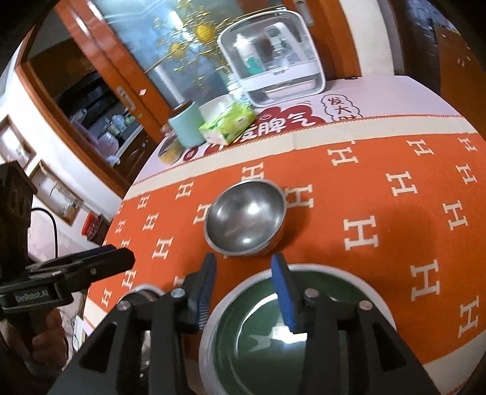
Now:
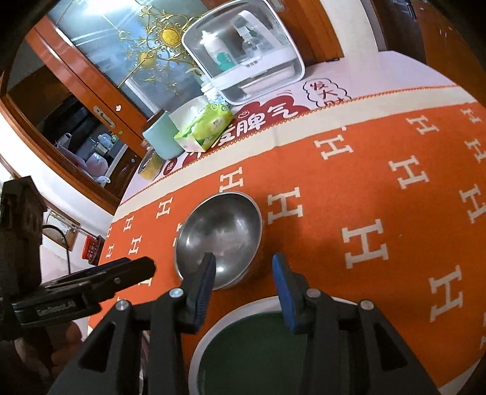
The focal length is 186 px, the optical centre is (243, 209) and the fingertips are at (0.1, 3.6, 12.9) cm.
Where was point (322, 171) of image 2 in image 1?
[331, 174]
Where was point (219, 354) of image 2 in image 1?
[237, 313]
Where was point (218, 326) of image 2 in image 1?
[238, 289]
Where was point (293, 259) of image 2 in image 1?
[301, 239]
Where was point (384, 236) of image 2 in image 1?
[376, 229]
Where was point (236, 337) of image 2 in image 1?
[255, 296]
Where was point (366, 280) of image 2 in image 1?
[360, 260]
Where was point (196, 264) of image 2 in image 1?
[223, 236]
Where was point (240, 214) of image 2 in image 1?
[264, 199]
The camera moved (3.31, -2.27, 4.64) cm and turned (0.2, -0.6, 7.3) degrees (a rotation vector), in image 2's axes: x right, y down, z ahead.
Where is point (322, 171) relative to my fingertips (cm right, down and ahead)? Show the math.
Match in image 1: (331, 174)
Lens distortion: small
Corrected for the turn = (331, 174) rotated by (-0.2, 0.6, -7.3) degrees = (328, 163)
Shift in y = 163 − 171 = -8 px, too small to triangulate
Estimated depth ≈ 22.8 cm
Right of the camera ≈ 10.4 cm
Down from the camera ≈ -5.1 cm
From the fingertips = (right, down, depth) − fingertips = (10.4, -5.1, 22.8) − (0.1, 3.6, 12.9) = (10.3, -8.7, 9.9) cm
Is that point where the fingertips would close? no
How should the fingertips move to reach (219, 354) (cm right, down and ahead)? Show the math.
Match in image 1: (237, 313)
Lens distortion: too large to triangulate
Estimated depth ≈ 13.0 cm
Right of the camera ≈ -2.2 cm
Down from the camera ≈ 13.2 cm
From the fingertips = (right, down, depth) − fingertips = (-2.2, 13.2, 13.0) − (0.1, 3.6, 12.9) = (-2.3, 9.6, 0.1) cm
Is that point where the fingertips would close? no
